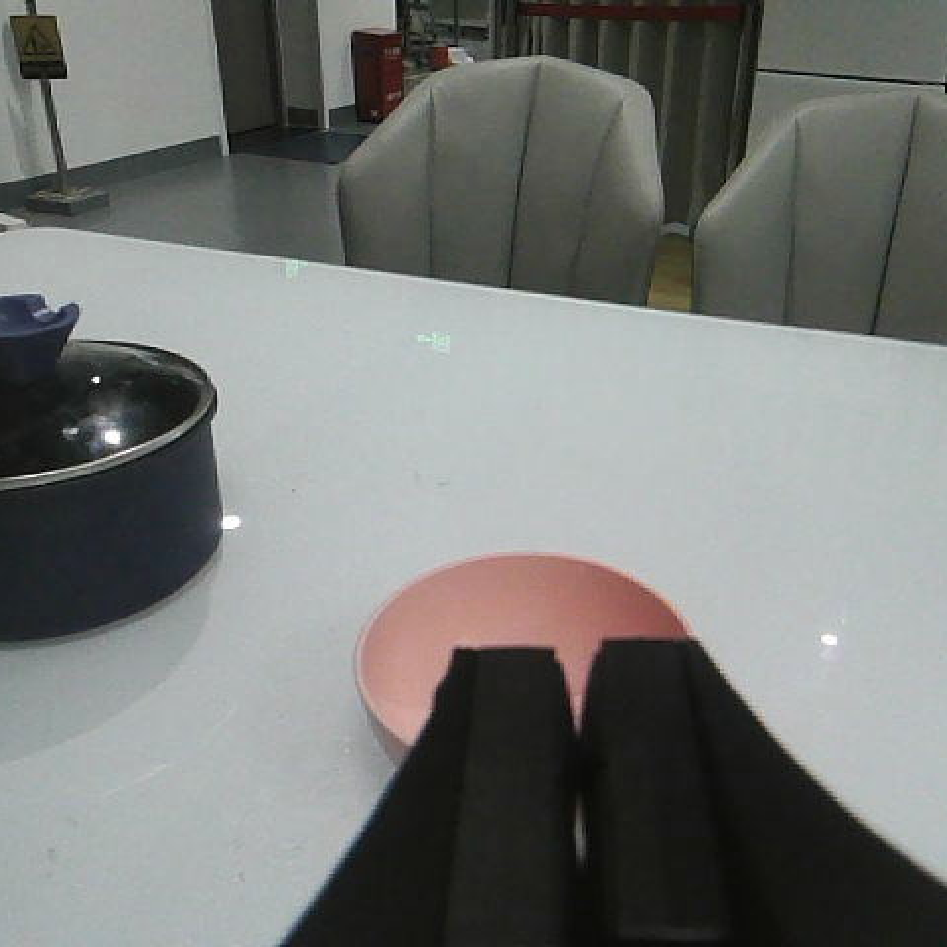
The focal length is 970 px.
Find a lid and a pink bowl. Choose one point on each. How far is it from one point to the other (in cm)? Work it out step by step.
Lid: at (111, 403), depth ~ 48.7 cm
Pink bowl: at (563, 602), depth ~ 44.9 cm
Gap in the image plane ~ 24.3 cm
Depth gap = 48.7 - 44.9 = 3.8 cm
Straight-line distance = sqrt(gap in the image plane**2 + depth gap**2) = sqrt(24.3**2 + 3.8**2) = 24.6 cm
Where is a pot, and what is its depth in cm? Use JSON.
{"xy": [75, 508], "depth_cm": 43.9}
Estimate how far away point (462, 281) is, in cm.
145.9
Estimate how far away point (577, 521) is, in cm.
58.8
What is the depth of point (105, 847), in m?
0.36
